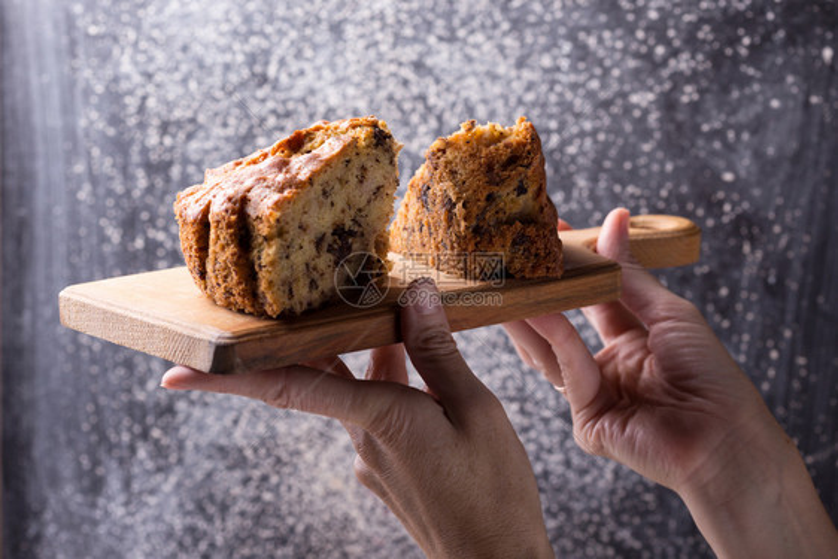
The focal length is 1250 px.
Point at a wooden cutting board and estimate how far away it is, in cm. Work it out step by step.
Position in the image: (349, 327)
Edge pixels: (67, 327), (694, 260)
Size in the image = √((694 - 67)² + (327 - 260)²) = 631 px
True size ≈ 30.0 cm
Distance from the camera = focal length · true size / size in the image = 1250 · 30.0 / 631 = 59.4 cm
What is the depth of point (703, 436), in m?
0.717
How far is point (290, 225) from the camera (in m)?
0.573
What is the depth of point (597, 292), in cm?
68.2
